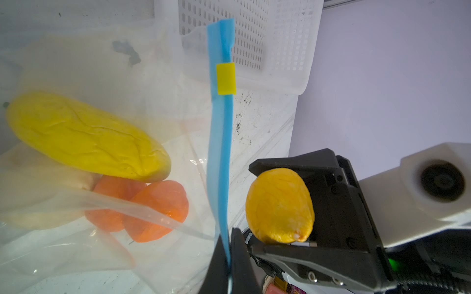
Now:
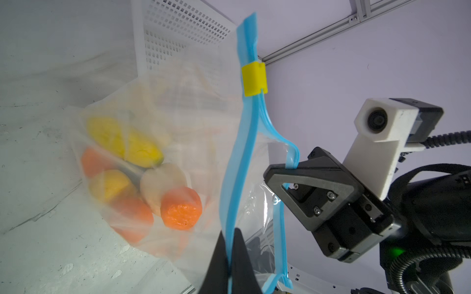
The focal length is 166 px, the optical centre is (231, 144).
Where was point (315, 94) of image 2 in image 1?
[376, 68]
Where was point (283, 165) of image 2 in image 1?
moved
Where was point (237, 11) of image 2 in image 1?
out of view
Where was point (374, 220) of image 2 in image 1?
moved
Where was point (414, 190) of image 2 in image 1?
moved
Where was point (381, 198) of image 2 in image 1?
moved
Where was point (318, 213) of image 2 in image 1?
moved
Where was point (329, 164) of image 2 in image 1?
moved
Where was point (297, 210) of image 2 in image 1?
moved
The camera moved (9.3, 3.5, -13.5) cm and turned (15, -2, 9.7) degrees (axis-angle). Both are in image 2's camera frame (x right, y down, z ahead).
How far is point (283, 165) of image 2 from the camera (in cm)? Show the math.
Match in image 1: it moved, so can't triangulate
Depth by eye ≈ 16.4 cm
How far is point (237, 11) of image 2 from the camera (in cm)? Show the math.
Match in image 1: out of view, so can't triangulate
Depth by eye ≈ 51.6 cm
